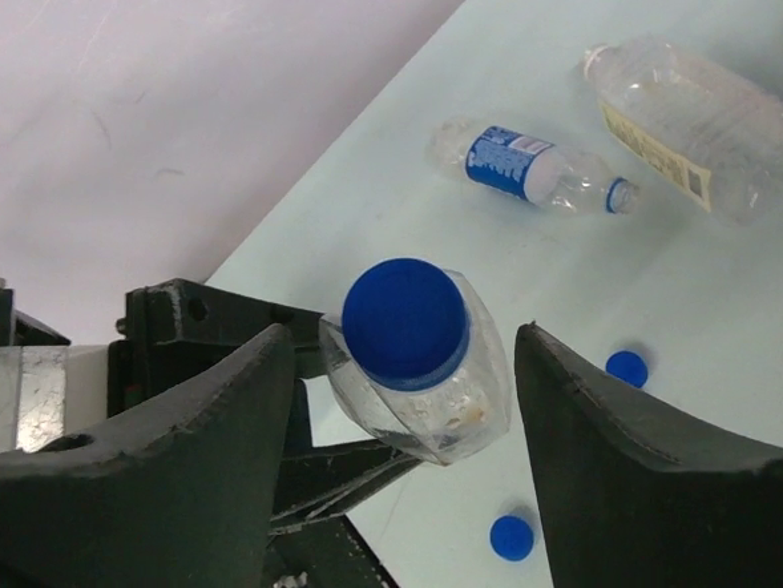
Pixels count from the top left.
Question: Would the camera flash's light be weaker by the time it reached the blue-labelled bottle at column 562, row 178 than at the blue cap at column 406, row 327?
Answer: yes

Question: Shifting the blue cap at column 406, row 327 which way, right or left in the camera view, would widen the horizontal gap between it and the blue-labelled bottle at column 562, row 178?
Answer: left

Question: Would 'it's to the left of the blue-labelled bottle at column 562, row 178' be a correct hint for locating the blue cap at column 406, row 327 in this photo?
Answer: yes

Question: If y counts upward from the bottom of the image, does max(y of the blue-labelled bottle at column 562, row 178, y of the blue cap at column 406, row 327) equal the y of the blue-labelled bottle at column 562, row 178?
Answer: yes

